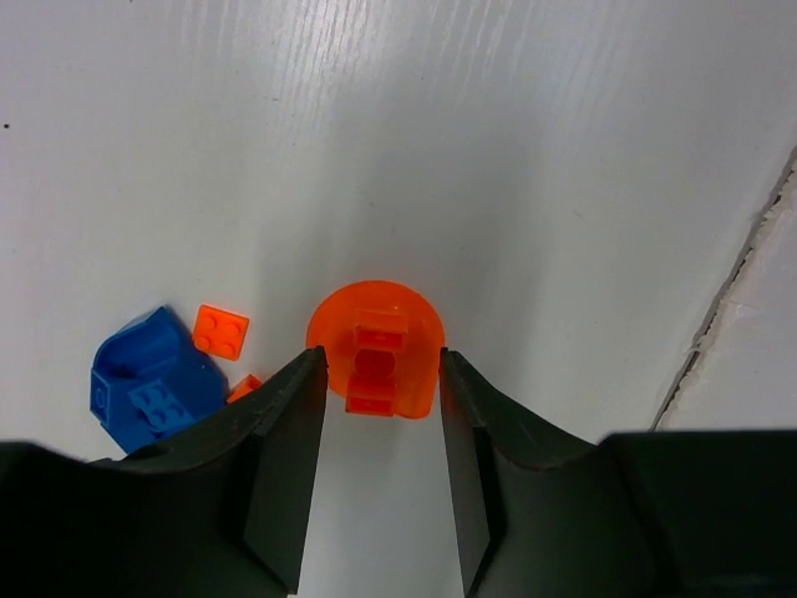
In the real world, how wide is the small orange brick at x=219, y=330? Use centimetres.
1.6 cm

Kindly provide the distance between the small orange brick at x=219, y=330 and the orange round lego at x=380, y=335. Use centimetres.
5.6 cm

